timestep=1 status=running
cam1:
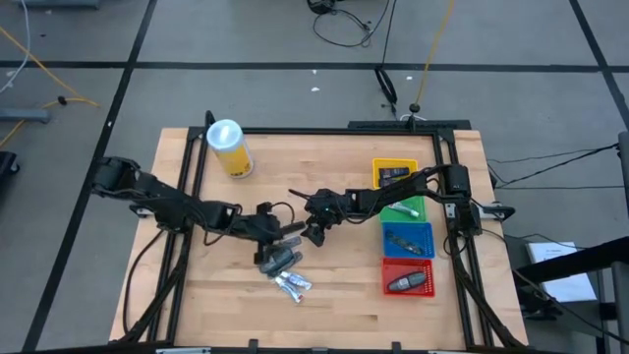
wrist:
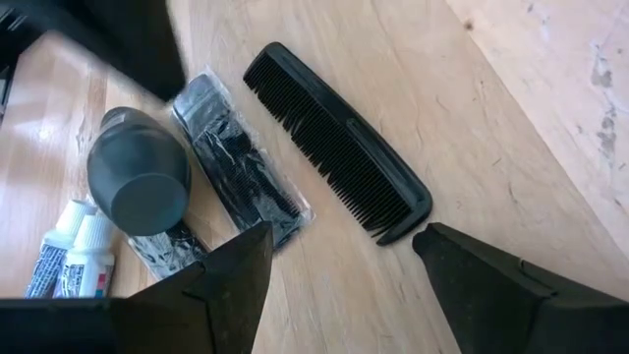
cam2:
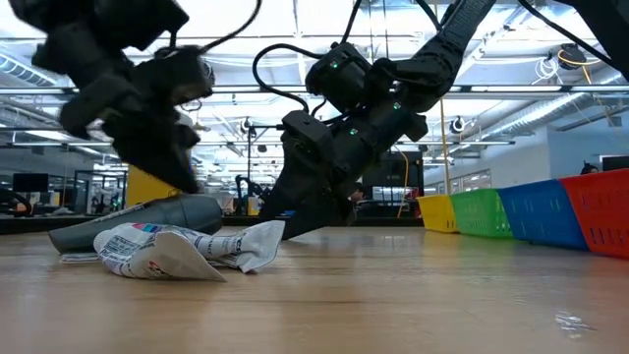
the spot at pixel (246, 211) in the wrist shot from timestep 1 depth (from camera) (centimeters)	14.8
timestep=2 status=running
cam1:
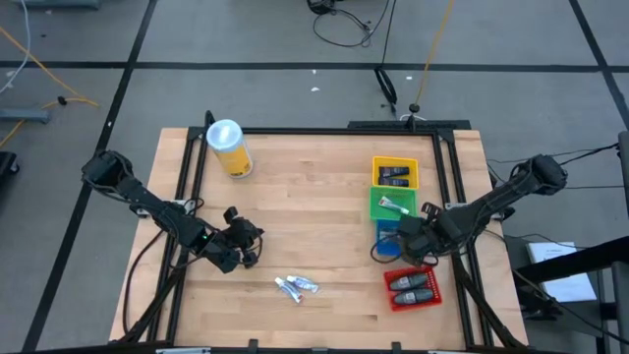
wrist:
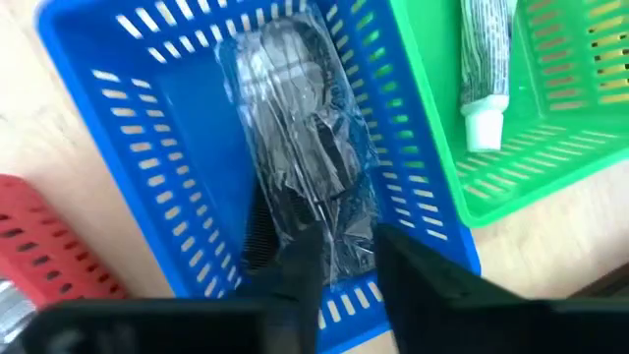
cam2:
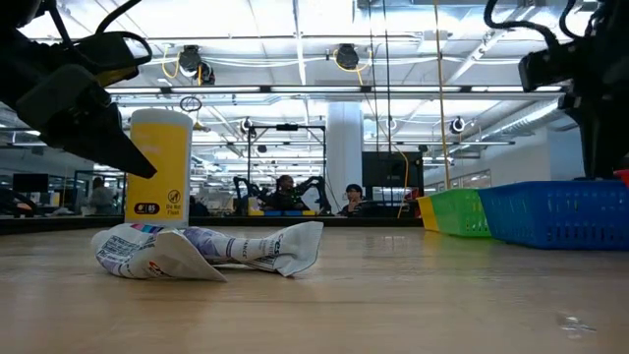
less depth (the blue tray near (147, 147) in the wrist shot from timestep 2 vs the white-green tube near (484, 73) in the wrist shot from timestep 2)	blue tray
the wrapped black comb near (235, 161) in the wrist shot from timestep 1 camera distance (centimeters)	16.1
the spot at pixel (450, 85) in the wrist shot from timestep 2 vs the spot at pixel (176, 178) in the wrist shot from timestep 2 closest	spot at pixel (176, 178) in the wrist shot from timestep 2
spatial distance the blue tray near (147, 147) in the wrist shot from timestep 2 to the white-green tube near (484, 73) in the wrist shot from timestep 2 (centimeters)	16.3
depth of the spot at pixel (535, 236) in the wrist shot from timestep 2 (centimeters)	21.4
